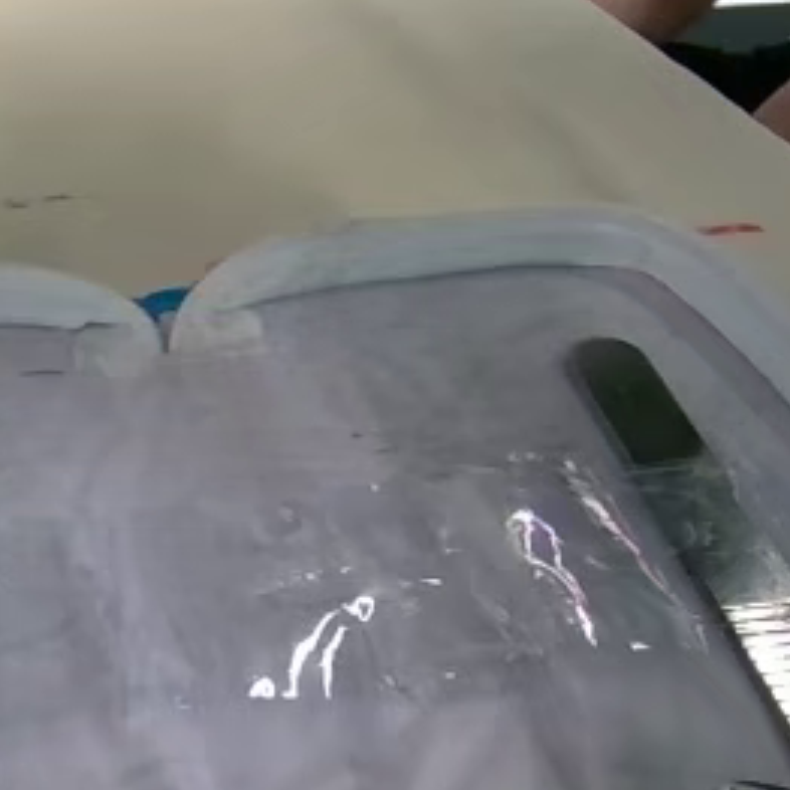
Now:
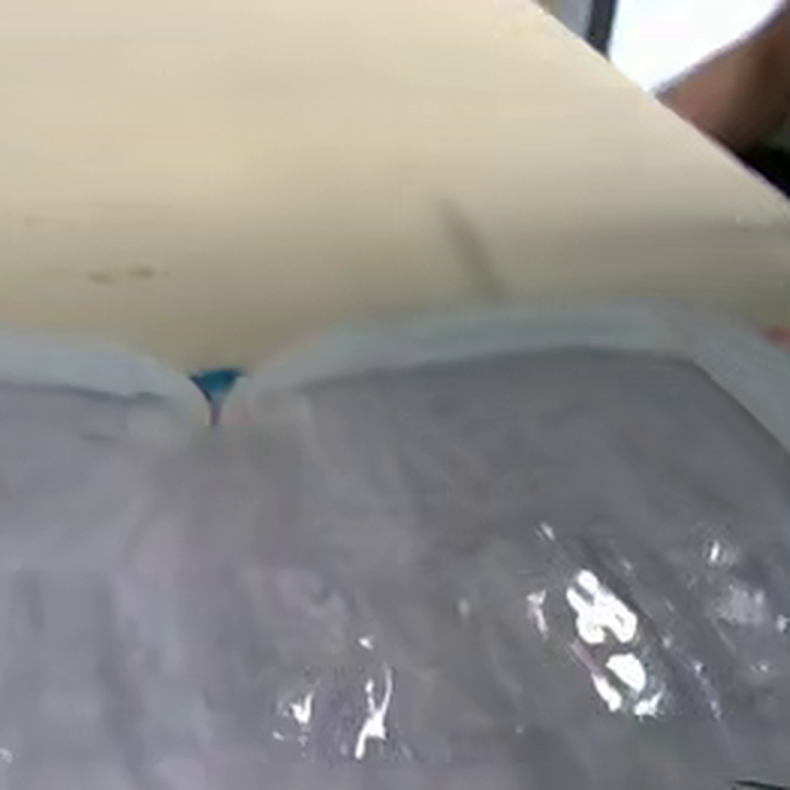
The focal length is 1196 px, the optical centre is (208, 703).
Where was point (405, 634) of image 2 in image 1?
[382, 562]
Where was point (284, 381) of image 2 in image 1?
[233, 299]
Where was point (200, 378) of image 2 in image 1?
[145, 301]
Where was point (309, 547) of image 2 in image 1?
[270, 480]
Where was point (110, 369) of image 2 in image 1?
[49, 310]
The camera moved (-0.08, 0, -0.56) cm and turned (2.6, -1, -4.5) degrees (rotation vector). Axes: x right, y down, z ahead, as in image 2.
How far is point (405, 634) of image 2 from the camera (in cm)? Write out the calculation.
Same point in image 1: (382, 562)
Lens distortion: small
With the camera's turn undone = (382, 562) rotated by (-2.6, 1, 4.5) degrees = (411, 631)
Parallax in x = 411 - 405 = 6 px, too small to triangulate
Depth by eye ~ 13.6 cm
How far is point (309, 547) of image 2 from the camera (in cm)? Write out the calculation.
Same point in image 1: (270, 480)
Lens distortion: small
With the camera's turn undone = (270, 480) rotated by (-2.6, 1, 4.5) degrees = (305, 542)
Parallax in y = 542 - 547 = -5 px, too small to triangulate
Depth by eye ~ 15.0 cm
